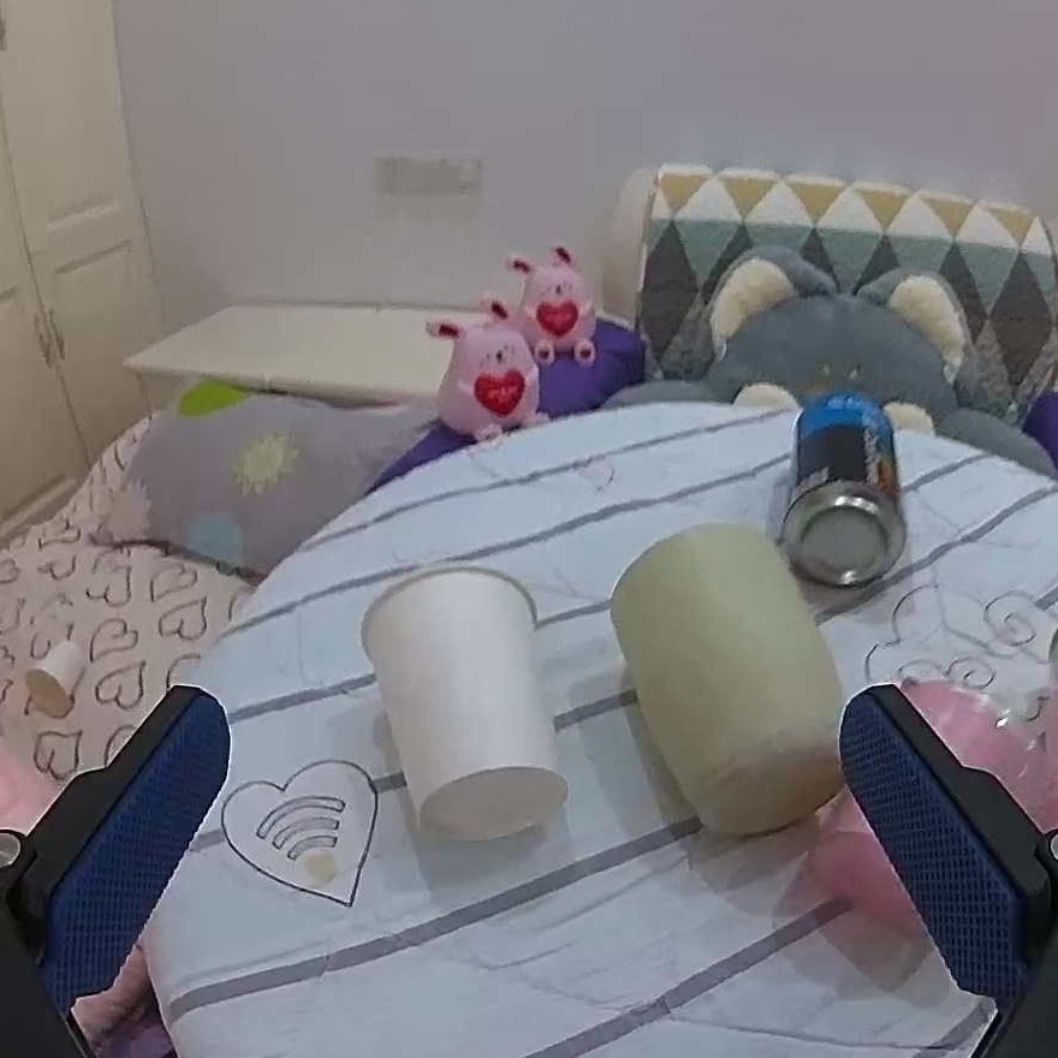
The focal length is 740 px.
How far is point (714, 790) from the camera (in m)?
0.231
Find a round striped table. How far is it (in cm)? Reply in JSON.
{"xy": [607, 987], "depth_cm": 19.9}
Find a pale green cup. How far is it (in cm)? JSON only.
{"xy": [721, 693], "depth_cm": 24.2}
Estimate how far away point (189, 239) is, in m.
1.794
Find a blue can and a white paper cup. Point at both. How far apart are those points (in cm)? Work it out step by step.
Blue can: at (842, 488), depth: about 34.8 cm
White paper cup: at (465, 705), depth: about 24.7 cm
Gap across the image: about 19.3 cm
Depth gap = 34.8 - 24.7 = 10.1 cm
Straight-line distance = sqrt(gap across the image^2 + depth gap^2) = sqrt(19.3^2 + 10.1^2) = 21.8 cm
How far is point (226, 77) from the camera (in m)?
1.498
